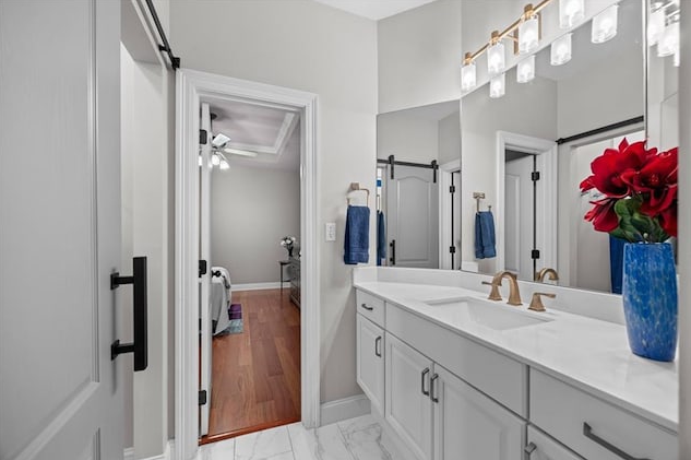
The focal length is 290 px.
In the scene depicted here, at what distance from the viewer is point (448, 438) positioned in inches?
44.0

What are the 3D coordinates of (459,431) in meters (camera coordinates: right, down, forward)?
(0.42, 0.74, 1.07)

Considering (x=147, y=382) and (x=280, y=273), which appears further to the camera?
(x=280, y=273)

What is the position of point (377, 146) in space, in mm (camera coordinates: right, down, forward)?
(221, -579, 2029)

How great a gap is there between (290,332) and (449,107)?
289cm

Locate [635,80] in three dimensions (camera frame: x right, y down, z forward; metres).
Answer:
(1.07, -0.55, 1.08)

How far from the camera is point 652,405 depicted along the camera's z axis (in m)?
0.58

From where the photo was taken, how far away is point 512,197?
5.09 ft

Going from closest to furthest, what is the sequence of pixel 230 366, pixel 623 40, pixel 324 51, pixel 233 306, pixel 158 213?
1. pixel 623 40
2. pixel 158 213
3. pixel 324 51
4. pixel 230 366
5. pixel 233 306

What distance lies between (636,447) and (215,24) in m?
2.34

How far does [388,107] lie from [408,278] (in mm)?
1189

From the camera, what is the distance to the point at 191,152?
157cm

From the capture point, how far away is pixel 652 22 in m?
1.03

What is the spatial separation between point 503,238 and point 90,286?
1.71 metres

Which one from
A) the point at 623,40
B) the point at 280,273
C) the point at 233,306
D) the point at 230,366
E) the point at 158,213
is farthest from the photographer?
the point at 280,273

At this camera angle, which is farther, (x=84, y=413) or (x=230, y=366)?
(x=230, y=366)

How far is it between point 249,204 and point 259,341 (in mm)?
3419

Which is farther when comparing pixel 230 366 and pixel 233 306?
pixel 233 306

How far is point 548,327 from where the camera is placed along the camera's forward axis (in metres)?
1.07

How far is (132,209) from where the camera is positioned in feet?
4.70

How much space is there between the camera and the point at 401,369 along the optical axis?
143 centimetres

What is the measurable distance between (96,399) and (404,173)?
1.84 metres

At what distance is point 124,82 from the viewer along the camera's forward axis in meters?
1.43
